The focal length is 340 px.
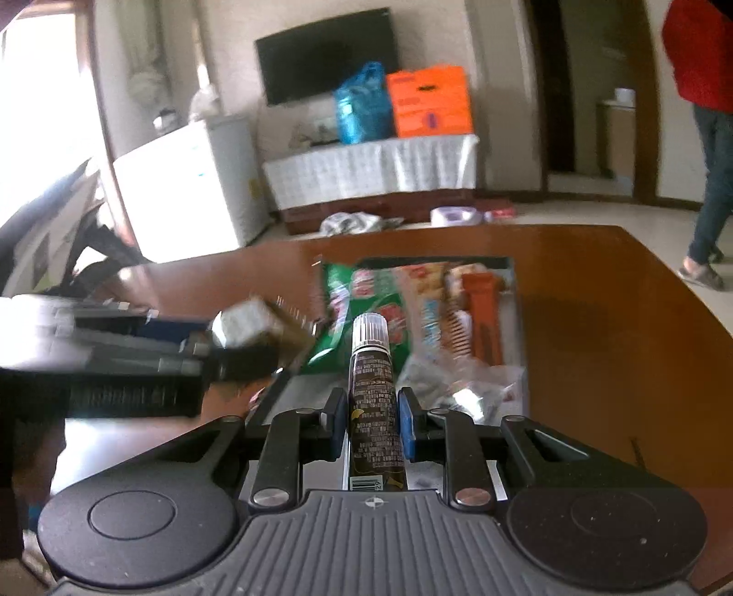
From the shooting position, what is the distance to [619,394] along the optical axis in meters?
0.22

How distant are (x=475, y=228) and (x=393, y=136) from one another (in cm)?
148.9

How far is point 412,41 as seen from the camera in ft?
5.23

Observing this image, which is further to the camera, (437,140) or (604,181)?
(604,181)

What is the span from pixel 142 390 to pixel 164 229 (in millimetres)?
2299

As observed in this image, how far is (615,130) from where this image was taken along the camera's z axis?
2.15 metres

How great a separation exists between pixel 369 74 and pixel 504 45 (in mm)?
871

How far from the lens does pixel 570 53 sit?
2115 mm

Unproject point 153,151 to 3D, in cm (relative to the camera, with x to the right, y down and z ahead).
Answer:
(-131.3, -98.9, 158.6)

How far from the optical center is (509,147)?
1.86 m

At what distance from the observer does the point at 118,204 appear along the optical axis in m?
1.81

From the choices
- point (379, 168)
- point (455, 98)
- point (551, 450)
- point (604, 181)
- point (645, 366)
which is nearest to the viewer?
point (551, 450)

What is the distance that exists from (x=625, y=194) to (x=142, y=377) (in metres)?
3.04

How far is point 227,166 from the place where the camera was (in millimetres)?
1755

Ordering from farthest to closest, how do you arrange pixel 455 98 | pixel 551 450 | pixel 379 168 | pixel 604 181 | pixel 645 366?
pixel 604 181
pixel 379 168
pixel 455 98
pixel 645 366
pixel 551 450

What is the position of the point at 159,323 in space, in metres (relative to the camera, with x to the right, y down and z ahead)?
(-0.125, 0.004, 0.175)

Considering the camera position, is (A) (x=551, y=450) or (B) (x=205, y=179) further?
(B) (x=205, y=179)

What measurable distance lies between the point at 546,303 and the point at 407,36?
2.10m

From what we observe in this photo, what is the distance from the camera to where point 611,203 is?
6.181 ft

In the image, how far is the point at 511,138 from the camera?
1.83m

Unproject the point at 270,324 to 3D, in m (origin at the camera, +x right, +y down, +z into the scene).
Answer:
(-0.053, 0.004, 0.174)

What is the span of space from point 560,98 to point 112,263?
367.3 cm

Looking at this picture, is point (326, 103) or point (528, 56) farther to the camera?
point (326, 103)
